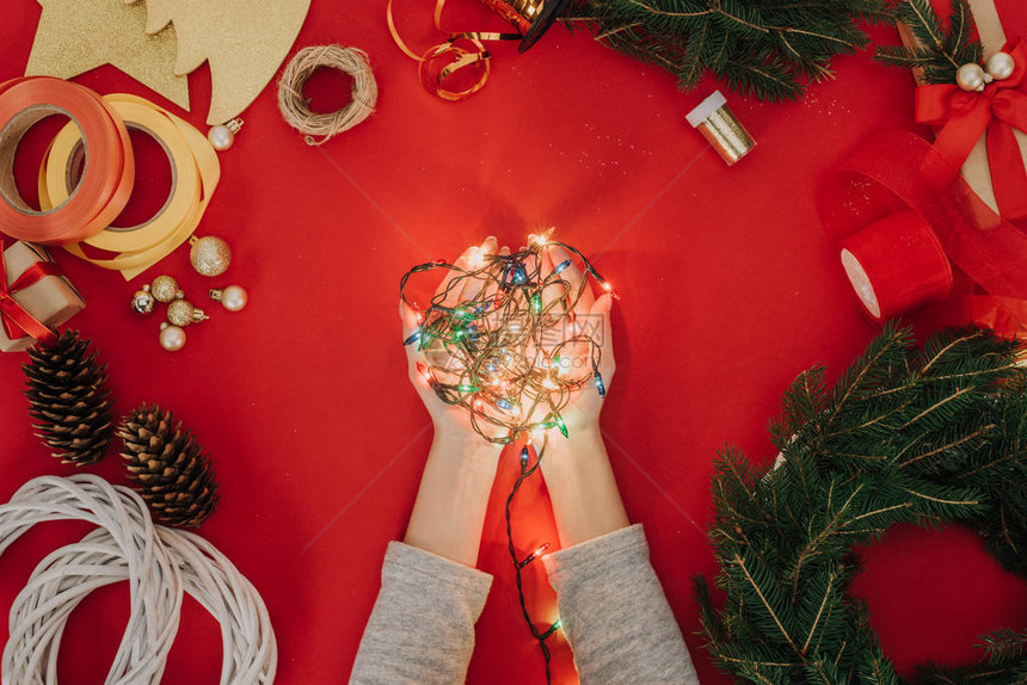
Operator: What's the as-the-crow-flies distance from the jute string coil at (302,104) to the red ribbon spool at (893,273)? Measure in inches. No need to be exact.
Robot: 19 inches
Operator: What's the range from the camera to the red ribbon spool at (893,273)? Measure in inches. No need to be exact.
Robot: 24 inches
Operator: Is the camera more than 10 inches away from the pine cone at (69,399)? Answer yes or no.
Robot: Yes
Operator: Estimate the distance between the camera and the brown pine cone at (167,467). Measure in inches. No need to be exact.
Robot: 23 inches
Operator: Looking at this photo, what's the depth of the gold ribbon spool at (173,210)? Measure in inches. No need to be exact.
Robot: 25 inches
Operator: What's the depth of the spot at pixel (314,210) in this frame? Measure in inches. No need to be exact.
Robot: 26 inches
